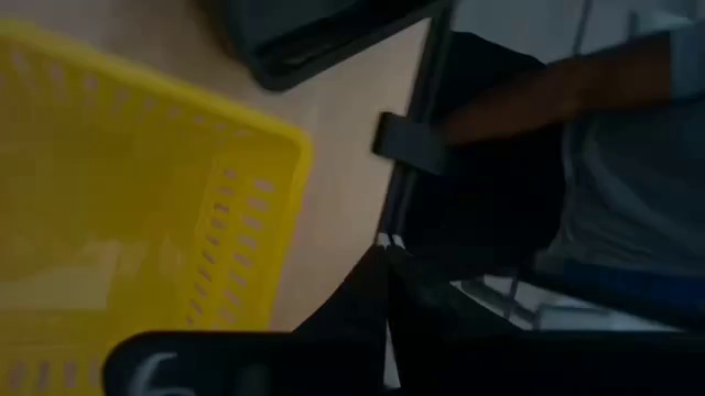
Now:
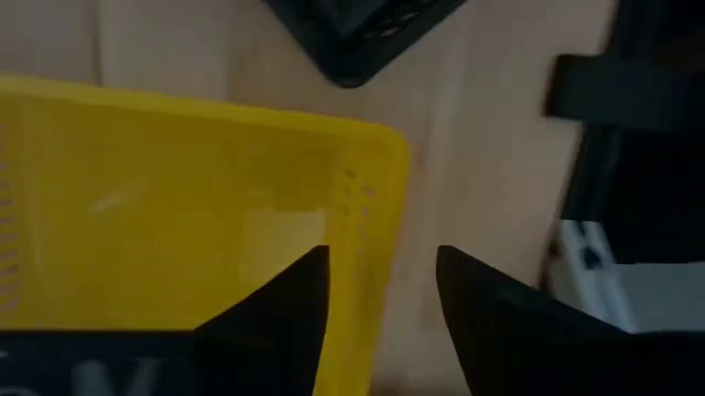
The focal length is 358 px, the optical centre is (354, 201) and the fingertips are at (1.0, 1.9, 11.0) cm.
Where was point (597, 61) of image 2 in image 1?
[403, 121]
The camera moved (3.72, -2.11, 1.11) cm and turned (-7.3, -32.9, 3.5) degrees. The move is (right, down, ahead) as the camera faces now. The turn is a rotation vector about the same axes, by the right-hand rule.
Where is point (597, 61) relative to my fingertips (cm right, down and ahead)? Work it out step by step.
In image 1: (403, 121)
Lens distortion: small
Without the rotation = (403, 121) rotated by (7.3, 32.9, -3.5) degrees = (662, 25)
Parallax in x = 662 - 597 = 65 px
Pixels from centre = 662 - 354 = 308 px
Depth = (focal length × move right - pixels from centre × move ahead) / parallax = (358 × 3.72 - 308 × 1.11) / 65 = (1331.76 - 341.88) / 65 = 989.88 / 65 = 15.2 cm
Right of the camera ≈ 10.5 cm
Down from the camera ≈ -6.1 cm
Offset = (right, down, depth) - fingertips = (10.5, -6.1, 15.2) - (1.0, 1.9, 11.0) = (9.5, -8.0, 4.2) cm
Is that point where the fingertips would close? no
